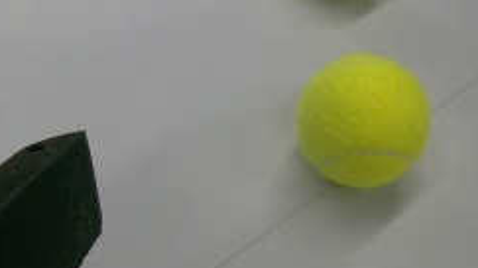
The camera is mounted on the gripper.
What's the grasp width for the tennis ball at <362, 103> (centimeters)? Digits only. 6.1
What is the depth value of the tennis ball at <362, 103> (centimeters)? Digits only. 18.7
